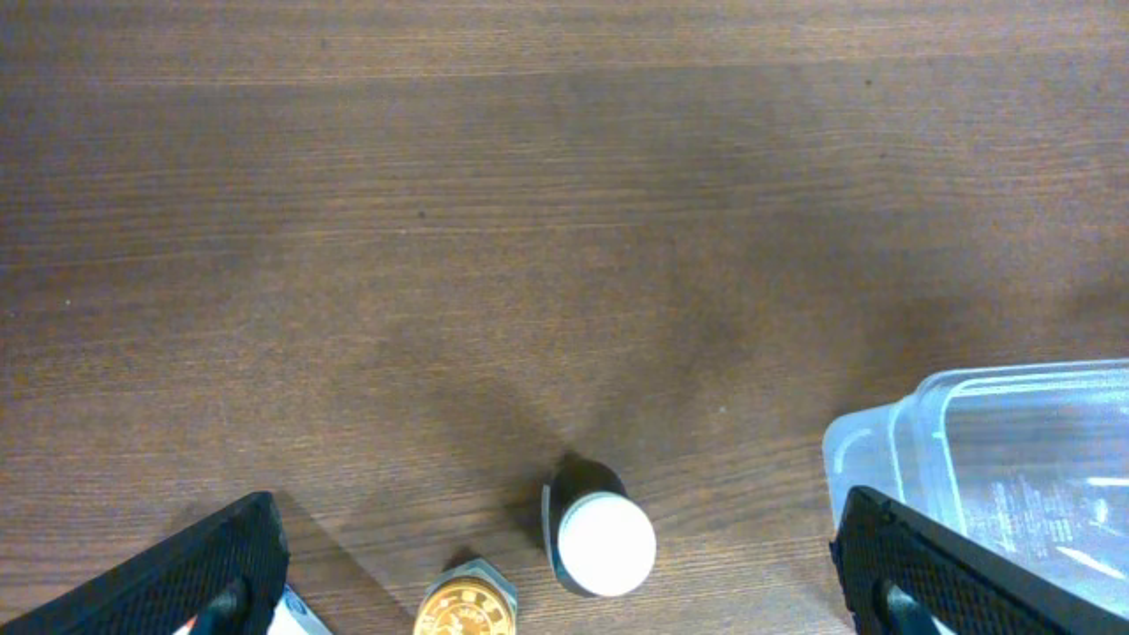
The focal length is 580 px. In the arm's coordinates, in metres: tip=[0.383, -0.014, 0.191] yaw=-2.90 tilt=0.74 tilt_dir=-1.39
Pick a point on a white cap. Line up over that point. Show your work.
White cap: pixel (605, 537)
Where the gripper would land: (538, 498)
Gap right in the image ≈ 0.020 m
Gap up in the image ≈ -0.009 m
Image right, in the arm's axes = (cos(yaw), sin(yaw)) = (cos(-2.90), sin(-2.90)) = (-0.971, -0.239)
Image up, in the arm's axes = (-sin(yaw), cos(yaw)) = (0.239, -0.971)
Move = gap right × image right + gap up × image up = 0.020 × (-0.971, -0.239) + (-0.009) × (0.239, -0.971) = (-0.022, 0.004) m
New position = tip + move = (0.383, -0.014) + (-0.022, 0.004) = (0.361, -0.010) m
Distance to move = √((-0.022)² + 0.004²) = 0.022 m
Already lined up (within 0.02 m)? 0.022 ≥ 0.02, so no
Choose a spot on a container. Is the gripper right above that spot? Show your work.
Container: pixel (997, 450)
Where the gripper would land: (538, 498)
Gap right in the image ≈ 0.251 m
Gap up in the image ≈ 0.026 m
Image right, in the arm's axes = (cos(yaw), sin(yaw)) = (cos(-2.90), sin(-2.90)) = (-0.971, -0.239)
Image up, in the arm's axes = (-sin(yaw), cos(yaw)) = (0.239, -0.971)
Move = gap right × image right + gap up × image up = 0.251 × (-0.971, -0.239) + 0.026 × (0.239, -0.971) = (-0.238, -0.085) m
New position = tip + move = (0.383, -0.014) + (-0.238, -0.085) = (0.145, -0.099) m
Distance to move = √((-0.238)² + (-0.085)²) = 0.253 m
Lined up (within 0.02 m)? 0.253 ≥ 0.02, so no
